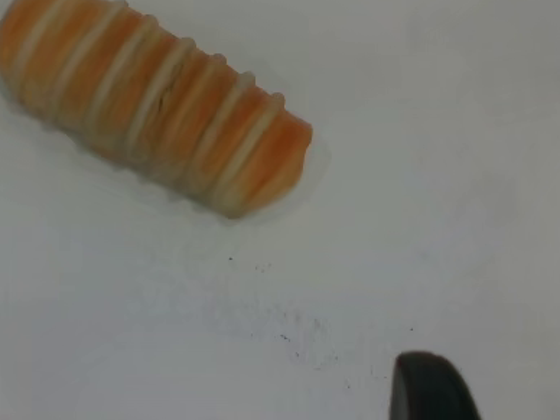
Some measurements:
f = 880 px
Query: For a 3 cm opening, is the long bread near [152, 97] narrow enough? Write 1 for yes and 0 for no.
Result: 0
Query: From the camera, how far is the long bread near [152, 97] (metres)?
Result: 0.341 m, roughly.
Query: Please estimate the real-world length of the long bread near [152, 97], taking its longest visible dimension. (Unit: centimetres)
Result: Maybe 13.2 cm.
